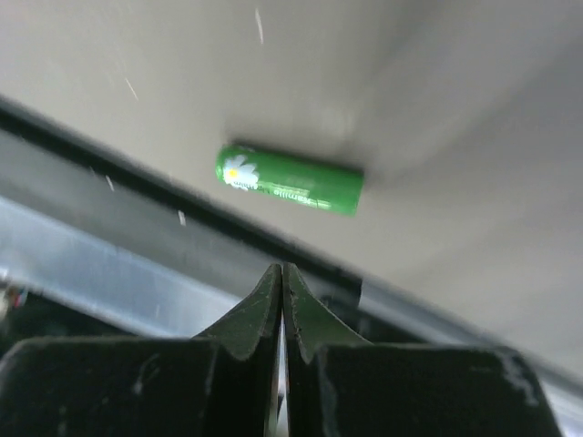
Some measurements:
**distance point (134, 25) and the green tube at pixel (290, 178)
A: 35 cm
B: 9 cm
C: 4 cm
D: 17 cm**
B

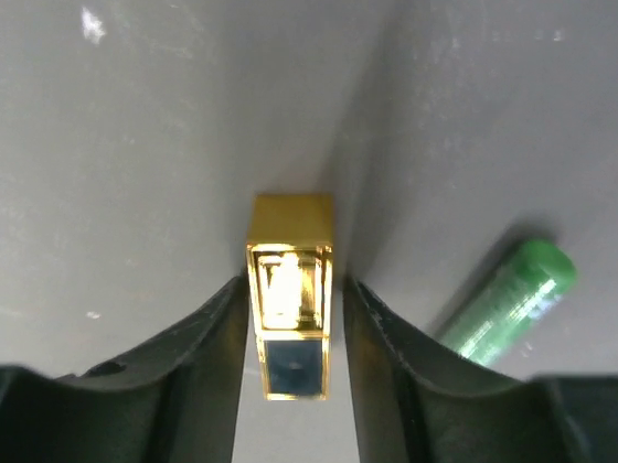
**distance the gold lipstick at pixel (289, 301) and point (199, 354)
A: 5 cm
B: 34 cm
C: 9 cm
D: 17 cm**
A

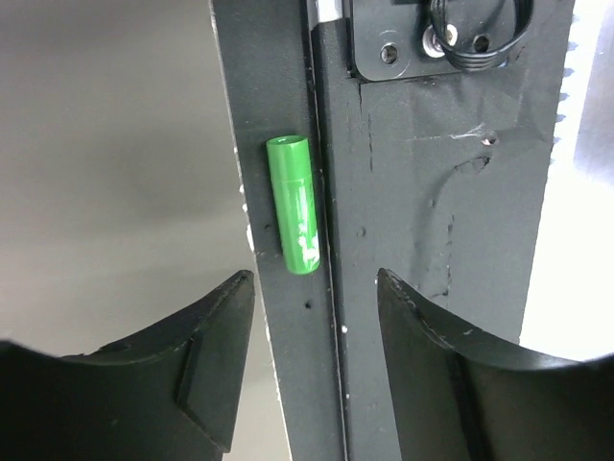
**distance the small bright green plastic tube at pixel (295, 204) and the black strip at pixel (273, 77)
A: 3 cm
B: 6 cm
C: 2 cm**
B

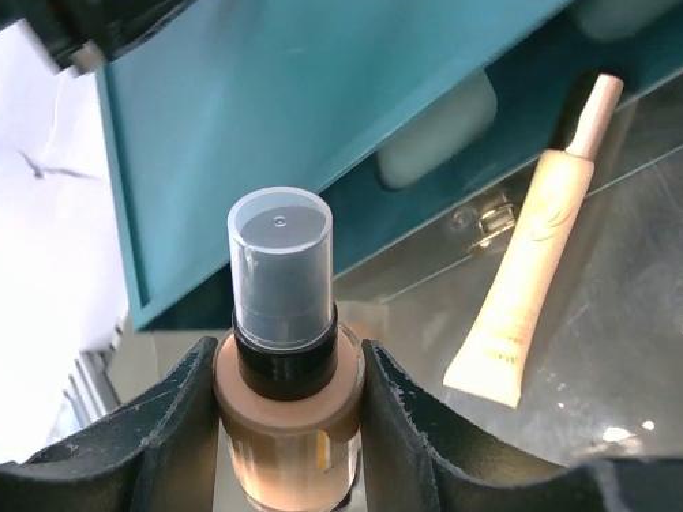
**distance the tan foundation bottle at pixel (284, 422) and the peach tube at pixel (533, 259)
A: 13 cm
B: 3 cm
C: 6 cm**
A

